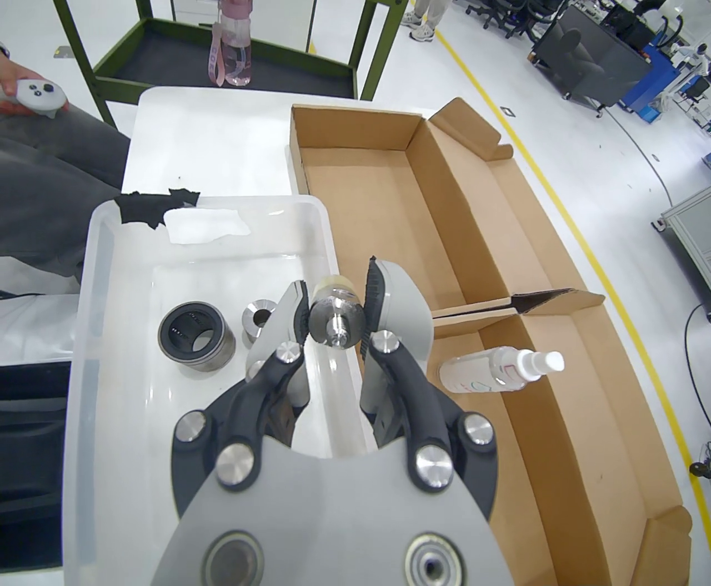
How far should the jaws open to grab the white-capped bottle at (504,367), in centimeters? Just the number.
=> 4.0
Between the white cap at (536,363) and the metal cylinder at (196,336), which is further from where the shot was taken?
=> metal cylinder
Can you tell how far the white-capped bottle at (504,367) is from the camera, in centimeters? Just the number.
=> 22.8
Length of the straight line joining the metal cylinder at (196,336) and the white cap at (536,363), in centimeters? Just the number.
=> 31.4
